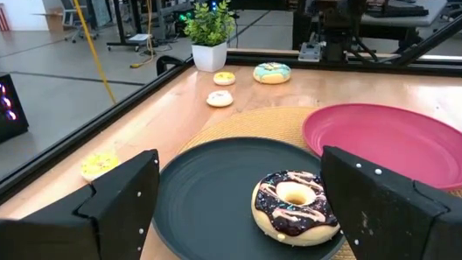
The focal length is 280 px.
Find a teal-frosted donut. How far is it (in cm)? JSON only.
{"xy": [271, 73], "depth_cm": 62.6}
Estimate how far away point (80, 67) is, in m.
3.808
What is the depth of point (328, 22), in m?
0.652
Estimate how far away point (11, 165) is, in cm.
191.4
